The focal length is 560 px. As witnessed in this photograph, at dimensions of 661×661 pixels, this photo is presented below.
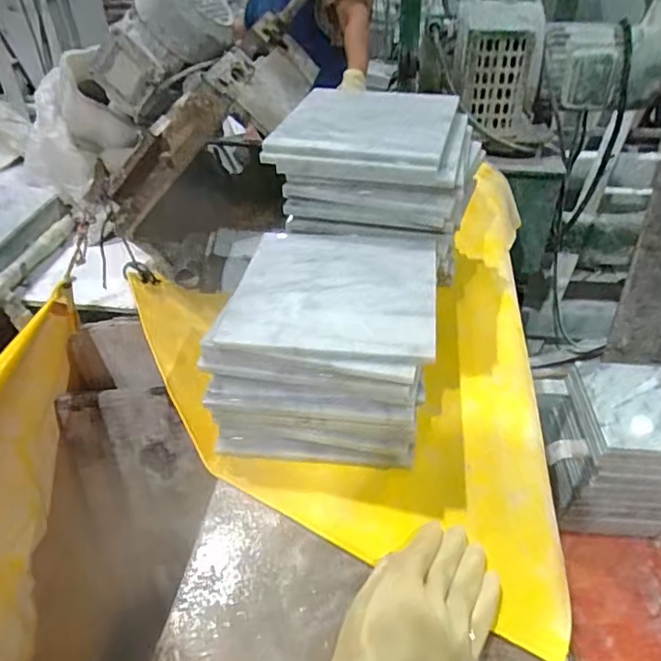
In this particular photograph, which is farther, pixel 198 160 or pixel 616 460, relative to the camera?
pixel 198 160

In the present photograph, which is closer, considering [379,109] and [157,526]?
[379,109]

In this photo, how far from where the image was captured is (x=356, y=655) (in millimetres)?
372

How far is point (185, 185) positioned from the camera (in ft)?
3.564

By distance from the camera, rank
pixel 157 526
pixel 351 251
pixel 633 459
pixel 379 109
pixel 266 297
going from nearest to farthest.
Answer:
pixel 266 297
pixel 351 251
pixel 379 109
pixel 633 459
pixel 157 526

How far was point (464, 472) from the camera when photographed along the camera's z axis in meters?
0.552

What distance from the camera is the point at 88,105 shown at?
0.996m

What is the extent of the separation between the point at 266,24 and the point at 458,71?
381 mm

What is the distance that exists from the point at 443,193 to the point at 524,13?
30.13 inches

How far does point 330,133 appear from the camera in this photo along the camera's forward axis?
0.657 meters

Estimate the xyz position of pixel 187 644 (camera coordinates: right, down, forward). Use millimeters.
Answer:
(-109, 240, 427)

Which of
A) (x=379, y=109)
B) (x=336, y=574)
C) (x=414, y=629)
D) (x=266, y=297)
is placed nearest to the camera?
(x=414, y=629)

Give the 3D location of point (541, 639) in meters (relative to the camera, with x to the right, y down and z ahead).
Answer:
(0.160, 0.234, 0.423)

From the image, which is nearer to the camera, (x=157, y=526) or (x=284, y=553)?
(x=284, y=553)

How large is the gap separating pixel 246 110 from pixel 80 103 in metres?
0.423

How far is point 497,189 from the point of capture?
1061 millimetres

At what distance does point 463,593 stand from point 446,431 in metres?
0.185

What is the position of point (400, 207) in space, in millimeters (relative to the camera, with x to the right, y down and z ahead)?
(79, -140, 637)

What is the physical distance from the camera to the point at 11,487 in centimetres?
80.2

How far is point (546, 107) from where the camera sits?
1.116 m

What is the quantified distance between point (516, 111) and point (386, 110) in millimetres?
530

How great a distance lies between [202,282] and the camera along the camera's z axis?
0.906 m

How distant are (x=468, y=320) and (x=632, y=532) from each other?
2.142ft
